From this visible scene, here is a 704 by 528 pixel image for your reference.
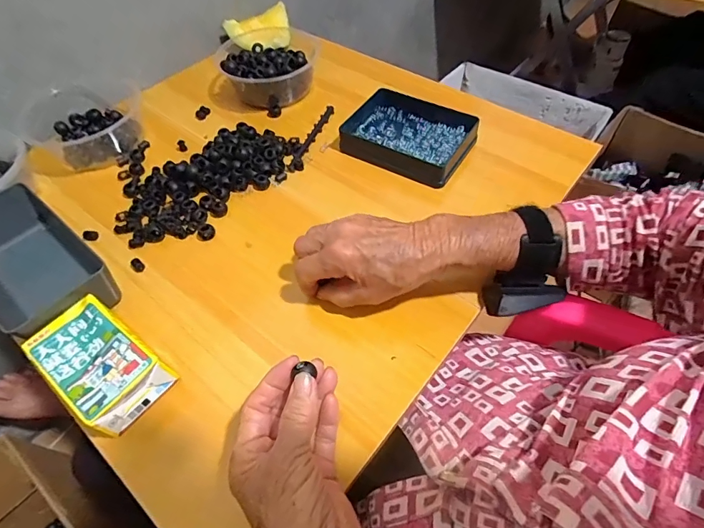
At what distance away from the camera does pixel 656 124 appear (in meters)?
0.898

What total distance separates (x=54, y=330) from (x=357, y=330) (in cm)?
25.7

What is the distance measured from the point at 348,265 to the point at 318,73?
0.424 m

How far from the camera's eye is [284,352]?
0.373 metres

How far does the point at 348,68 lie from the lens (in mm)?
646

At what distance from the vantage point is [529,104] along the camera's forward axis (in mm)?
1037

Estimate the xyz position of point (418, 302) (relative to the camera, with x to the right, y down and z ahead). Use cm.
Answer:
(6.3, 3.7, 38.8)

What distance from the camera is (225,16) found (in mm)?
674

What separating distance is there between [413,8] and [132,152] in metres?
0.885

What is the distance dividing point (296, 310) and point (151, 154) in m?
0.325

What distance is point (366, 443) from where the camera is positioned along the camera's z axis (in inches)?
12.65

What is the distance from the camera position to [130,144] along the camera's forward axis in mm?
548

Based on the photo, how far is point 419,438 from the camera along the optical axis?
31.5 centimetres

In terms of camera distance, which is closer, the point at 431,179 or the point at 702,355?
the point at 702,355

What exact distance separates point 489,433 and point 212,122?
52.5cm

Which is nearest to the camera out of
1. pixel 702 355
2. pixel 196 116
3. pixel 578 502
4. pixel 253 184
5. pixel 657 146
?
pixel 578 502

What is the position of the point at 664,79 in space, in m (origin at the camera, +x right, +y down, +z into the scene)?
(0.691, -0.408, 0.884)

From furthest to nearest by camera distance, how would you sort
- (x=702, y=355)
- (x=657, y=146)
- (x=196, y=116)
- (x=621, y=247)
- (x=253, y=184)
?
(x=657, y=146) > (x=196, y=116) > (x=253, y=184) > (x=621, y=247) > (x=702, y=355)

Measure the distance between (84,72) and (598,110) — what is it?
1020mm

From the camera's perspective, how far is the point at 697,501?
0.579 ft

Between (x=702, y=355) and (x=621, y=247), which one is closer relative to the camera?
(x=702, y=355)

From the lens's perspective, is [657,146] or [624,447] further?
[657,146]

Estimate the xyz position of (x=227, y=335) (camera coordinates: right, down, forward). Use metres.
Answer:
(-0.115, 0.067, 0.387)
